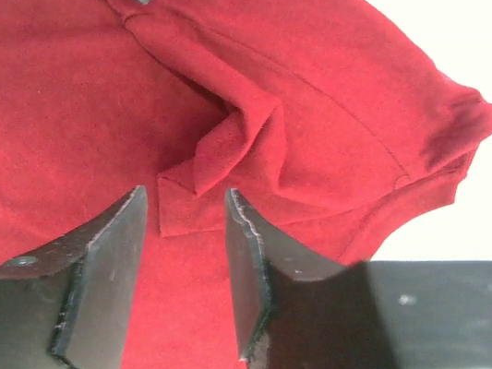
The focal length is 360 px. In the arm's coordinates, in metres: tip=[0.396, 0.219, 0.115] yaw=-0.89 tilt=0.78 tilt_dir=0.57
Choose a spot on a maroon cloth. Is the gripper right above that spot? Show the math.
Maroon cloth: pixel (209, 161)
Going straight down, the gripper lands at: (175, 164)
Offset right in the image ≈ 0.020 m
Offset up in the image ≈ 0.004 m
Image right, in the arm's axes = (cos(yaw), sin(yaw)) = (cos(-0.89), sin(-0.89)) = (0.629, -0.777)
Image up, in the arm's axes = (-sin(yaw), cos(yaw)) = (0.777, 0.629)
Move = offset right · image right + offset up · image up = 0.020 · (0.629, -0.777) + 0.004 · (0.777, 0.629) = (0.016, -0.013) m
Goal = tip + move = (0.396, 0.219) + (0.016, -0.013) = (0.412, 0.206) m
Length of the move = √(0.016² + (-0.013)²) = 0.021 m
Lined up (within 0.02 m)? 0.021 ≥ 0.02, so no
